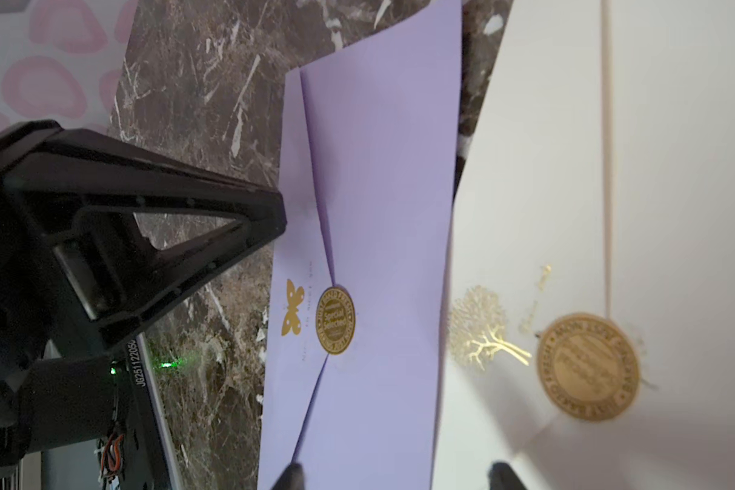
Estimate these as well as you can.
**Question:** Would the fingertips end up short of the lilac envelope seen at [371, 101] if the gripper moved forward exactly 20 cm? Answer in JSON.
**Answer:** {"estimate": false}

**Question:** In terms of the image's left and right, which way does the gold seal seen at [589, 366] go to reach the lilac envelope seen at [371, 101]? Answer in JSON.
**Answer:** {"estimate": "left"}

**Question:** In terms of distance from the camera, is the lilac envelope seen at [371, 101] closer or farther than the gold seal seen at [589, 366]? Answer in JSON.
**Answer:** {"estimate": "farther"}

